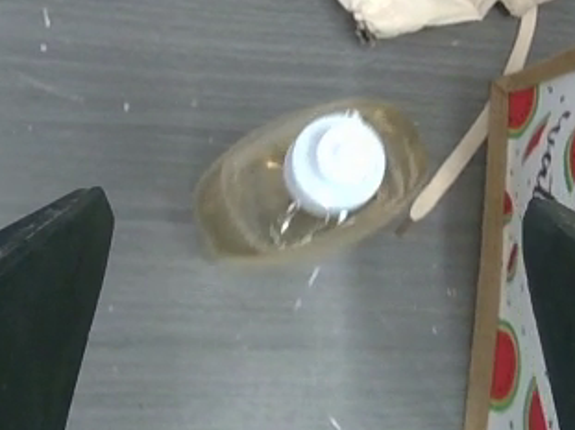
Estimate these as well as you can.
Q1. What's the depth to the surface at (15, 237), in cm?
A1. Approximately 11.8 centimeters.

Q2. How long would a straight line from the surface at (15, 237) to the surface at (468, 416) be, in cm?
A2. About 33.4 centimeters, straight-line.

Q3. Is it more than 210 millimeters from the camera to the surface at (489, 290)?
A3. yes

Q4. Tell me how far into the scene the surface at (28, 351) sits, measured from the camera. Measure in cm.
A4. Looks like 11.5 centimeters.

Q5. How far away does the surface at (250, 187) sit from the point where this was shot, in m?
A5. 0.249 meters, roughly.

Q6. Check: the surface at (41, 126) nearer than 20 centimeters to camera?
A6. no

